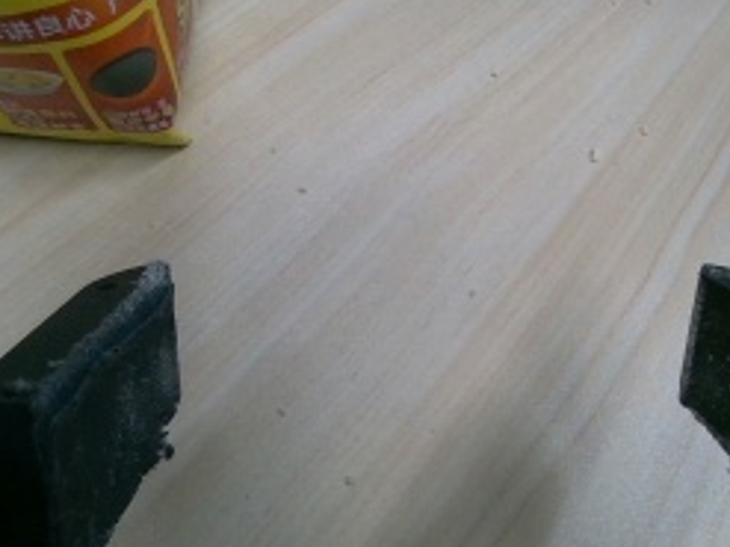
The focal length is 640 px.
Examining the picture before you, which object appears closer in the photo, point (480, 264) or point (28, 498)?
point (28, 498)

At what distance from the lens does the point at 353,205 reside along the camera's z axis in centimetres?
14.2

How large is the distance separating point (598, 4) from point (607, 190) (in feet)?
0.230

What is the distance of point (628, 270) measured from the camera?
0.143 m

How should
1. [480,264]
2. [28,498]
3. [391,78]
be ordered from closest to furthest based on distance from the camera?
[28,498], [480,264], [391,78]

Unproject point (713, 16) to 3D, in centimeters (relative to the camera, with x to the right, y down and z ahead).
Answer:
(10.7, -7.9, 19.2)

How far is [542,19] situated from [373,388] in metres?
0.121

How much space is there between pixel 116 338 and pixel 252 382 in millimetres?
48

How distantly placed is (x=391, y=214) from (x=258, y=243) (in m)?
0.030

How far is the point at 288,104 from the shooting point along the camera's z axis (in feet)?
0.504

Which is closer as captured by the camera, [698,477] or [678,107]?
[698,477]

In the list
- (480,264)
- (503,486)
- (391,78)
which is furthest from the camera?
(391,78)

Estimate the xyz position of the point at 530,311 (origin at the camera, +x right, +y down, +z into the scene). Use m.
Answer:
(0.035, 0.008, 0.135)

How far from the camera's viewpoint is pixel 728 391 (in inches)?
2.97

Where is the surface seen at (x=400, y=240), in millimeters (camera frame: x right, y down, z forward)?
(8, -7, 139)

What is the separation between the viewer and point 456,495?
11.5 cm

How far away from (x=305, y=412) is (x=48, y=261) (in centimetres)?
5.9

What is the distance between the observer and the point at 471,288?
13.6cm

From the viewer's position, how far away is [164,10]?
112mm

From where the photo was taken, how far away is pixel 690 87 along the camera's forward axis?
0.175m

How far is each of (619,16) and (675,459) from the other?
0.129m

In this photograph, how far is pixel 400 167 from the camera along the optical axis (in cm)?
14.9

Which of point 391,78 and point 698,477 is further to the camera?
point 391,78
